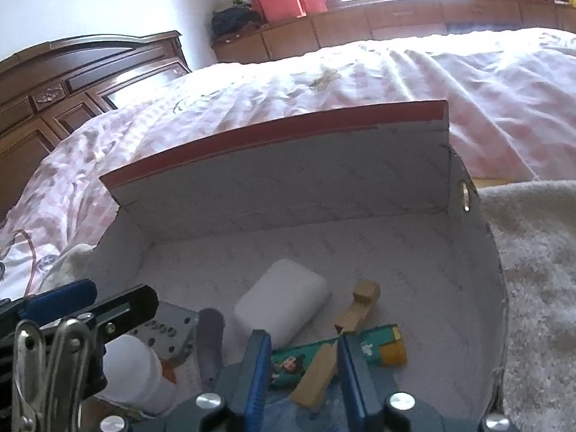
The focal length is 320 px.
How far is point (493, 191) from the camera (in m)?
0.20
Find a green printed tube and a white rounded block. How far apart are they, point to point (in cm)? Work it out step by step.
Green printed tube: at (375, 347), depth ≈ 15.3 cm
White rounded block: at (283, 306), depth ≈ 17.6 cm
Difference in the image plane ≈ 5.1 cm
Depth difference = 17.6 - 15.3 = 2.3 cm
Straight-line distance = sqrt(difference in the image plane^2 + depth difference^2) = sqrt(5.1^2 + 2.3^2) = 5.6 cm
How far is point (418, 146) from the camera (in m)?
0.17
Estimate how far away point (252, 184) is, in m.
0.22
